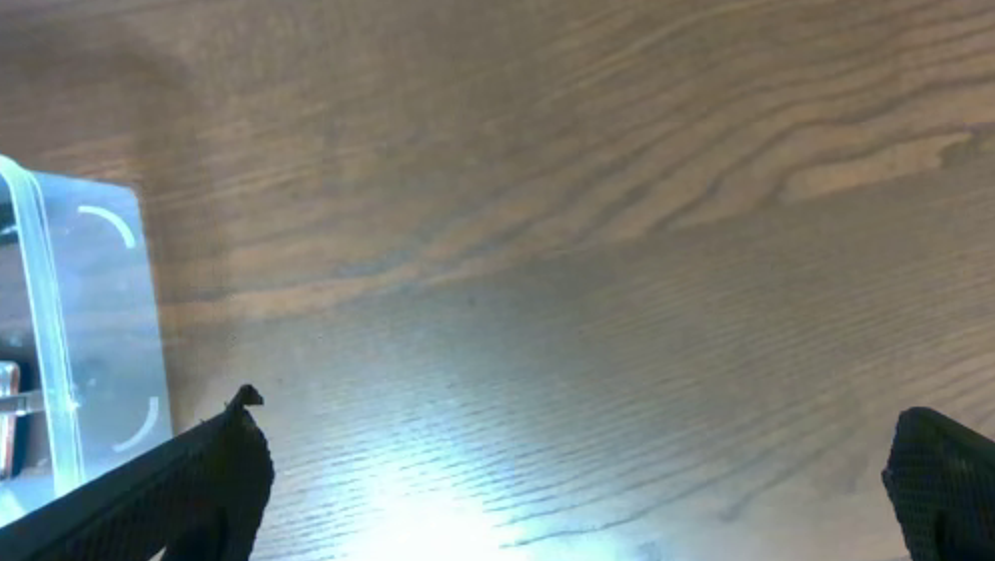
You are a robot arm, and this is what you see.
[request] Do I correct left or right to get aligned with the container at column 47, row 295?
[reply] Left.
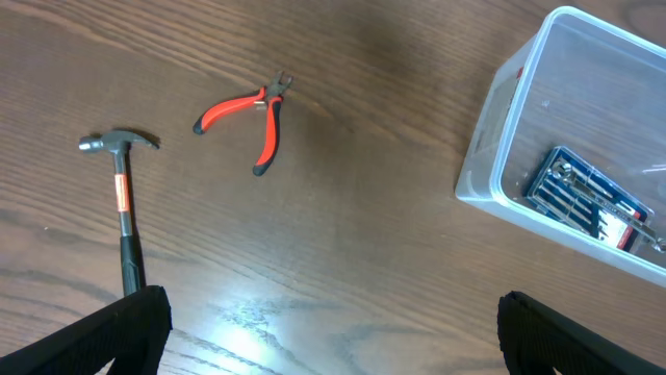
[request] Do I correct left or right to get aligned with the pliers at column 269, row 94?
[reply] Left.
